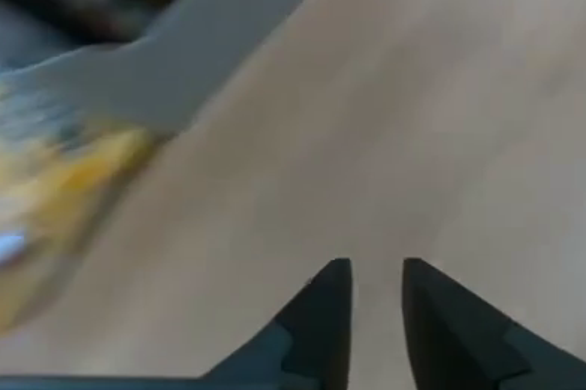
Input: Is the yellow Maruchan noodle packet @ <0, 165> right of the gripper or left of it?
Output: Left
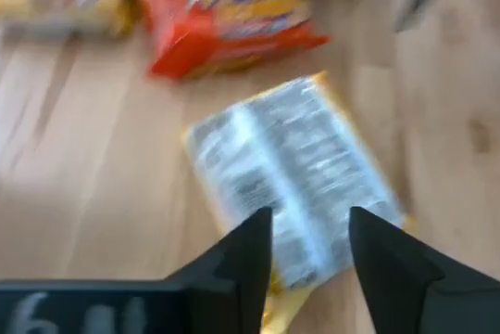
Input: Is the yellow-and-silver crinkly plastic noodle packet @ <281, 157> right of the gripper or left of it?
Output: Left
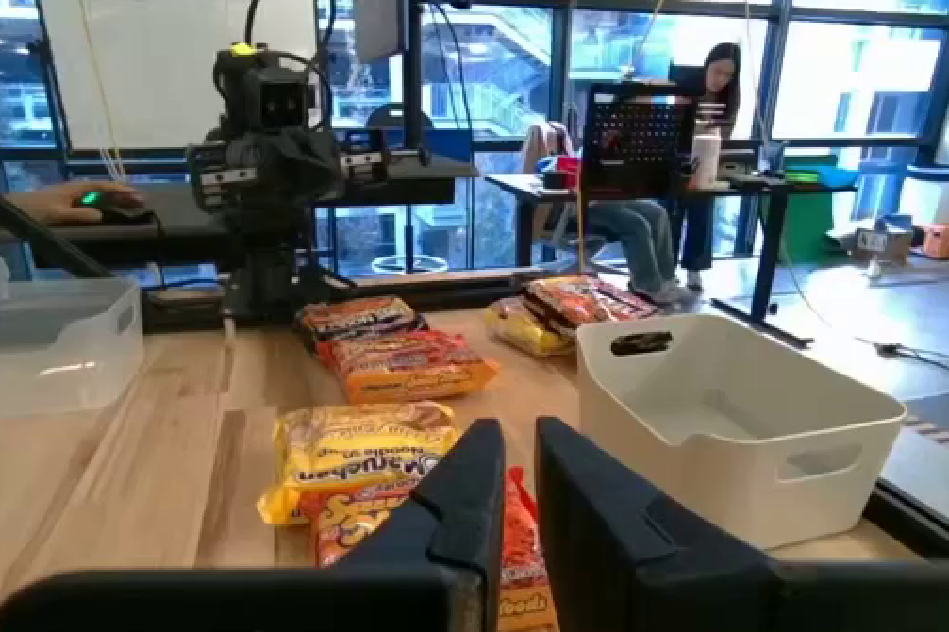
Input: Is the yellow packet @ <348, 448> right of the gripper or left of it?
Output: Left
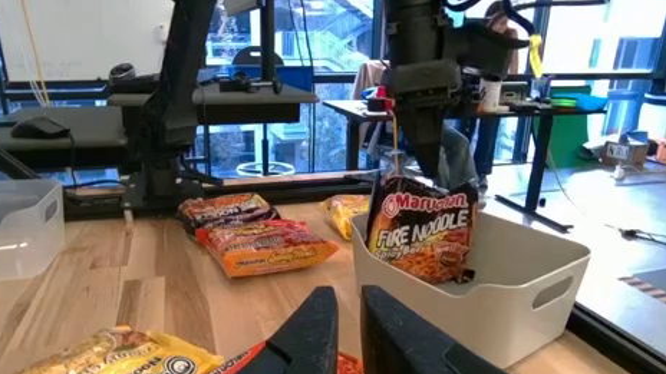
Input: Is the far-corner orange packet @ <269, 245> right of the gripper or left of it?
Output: Left
